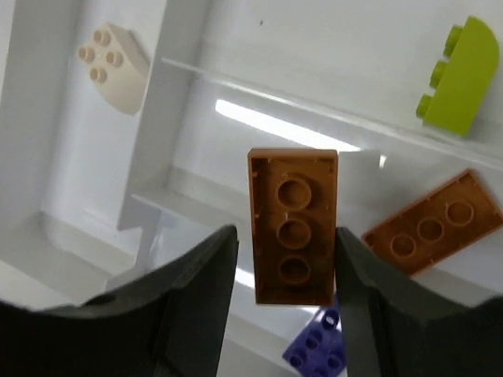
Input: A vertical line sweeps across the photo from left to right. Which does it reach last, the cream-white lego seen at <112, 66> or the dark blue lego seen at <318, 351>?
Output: The dark blue lego.
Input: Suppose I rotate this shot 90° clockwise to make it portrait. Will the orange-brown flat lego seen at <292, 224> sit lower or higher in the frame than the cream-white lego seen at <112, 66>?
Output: Lower.
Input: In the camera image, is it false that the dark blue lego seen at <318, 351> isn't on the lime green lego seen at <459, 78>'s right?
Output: No.
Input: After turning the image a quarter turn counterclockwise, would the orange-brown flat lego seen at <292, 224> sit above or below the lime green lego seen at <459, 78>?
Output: Below.
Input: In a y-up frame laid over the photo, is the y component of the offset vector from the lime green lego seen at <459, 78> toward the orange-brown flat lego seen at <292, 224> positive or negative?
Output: Negative.
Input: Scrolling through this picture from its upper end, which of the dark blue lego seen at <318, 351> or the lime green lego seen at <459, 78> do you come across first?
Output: The lime green lego.
